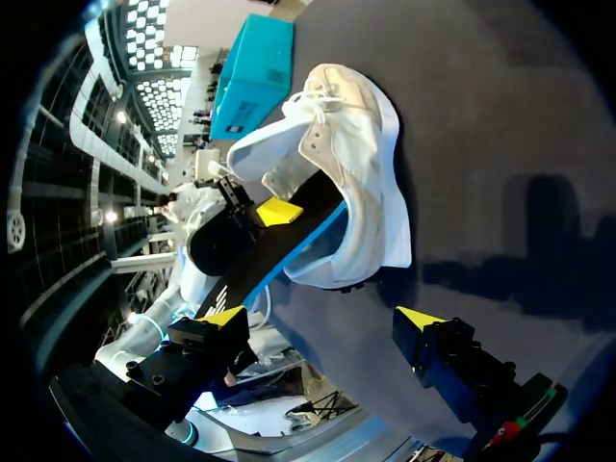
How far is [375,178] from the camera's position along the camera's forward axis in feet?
0.559

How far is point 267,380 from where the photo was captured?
2.195 metres

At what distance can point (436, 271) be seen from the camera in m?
0.179

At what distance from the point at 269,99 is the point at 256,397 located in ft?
10.452

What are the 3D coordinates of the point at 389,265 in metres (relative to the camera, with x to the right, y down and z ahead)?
(0.069, 0.029, 0.196)

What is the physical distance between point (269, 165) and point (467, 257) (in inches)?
8.44

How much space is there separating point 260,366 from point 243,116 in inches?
95.41

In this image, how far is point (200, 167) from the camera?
225.8cm

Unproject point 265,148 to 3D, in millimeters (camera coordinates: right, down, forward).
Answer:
(-52, -81, 169)

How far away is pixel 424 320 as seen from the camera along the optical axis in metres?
0.080

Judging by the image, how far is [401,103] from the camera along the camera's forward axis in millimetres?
182

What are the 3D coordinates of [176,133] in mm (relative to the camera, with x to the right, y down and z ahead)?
(-5352, -3823, 5338)

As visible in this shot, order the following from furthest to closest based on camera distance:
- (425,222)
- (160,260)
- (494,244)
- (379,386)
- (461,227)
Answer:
(160,260) > (379,386) > (425,222) > (461,227) > (494,244)

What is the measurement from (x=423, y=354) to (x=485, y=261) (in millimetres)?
129

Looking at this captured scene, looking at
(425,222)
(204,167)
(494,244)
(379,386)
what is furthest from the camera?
(204,167)

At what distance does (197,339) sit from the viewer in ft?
0.200

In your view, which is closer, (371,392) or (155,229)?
(371,392)

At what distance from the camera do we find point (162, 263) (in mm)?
5473

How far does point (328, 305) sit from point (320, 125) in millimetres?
283

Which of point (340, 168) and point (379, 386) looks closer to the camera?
point (340, 168)

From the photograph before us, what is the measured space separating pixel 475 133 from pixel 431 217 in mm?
97

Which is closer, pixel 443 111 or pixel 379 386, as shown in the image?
pixel 443 111

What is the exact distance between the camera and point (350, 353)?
299 mm
